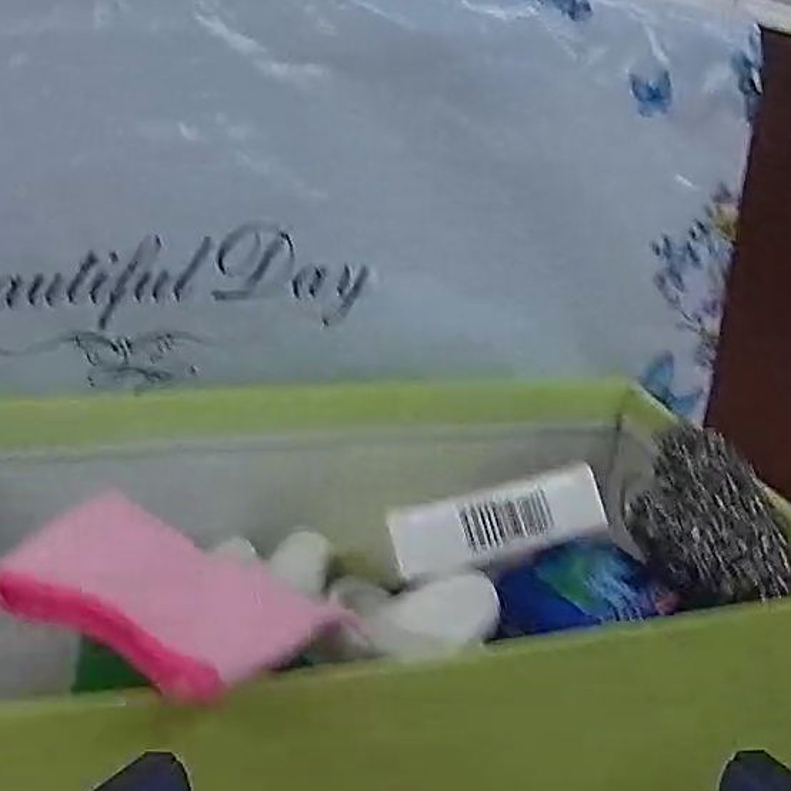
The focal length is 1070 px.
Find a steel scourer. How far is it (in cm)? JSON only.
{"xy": [713, 521], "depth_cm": 33.1}
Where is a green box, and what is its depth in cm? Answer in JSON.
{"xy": [499, 757], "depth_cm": 26.2}
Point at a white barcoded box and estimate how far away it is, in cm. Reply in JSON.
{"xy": [499, 521], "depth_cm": 30.0}
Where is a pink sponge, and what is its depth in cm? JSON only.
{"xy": [149, 593], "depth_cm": 23.4}
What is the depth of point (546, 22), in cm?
35.3
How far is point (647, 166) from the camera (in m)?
0.391
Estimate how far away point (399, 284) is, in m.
0.378
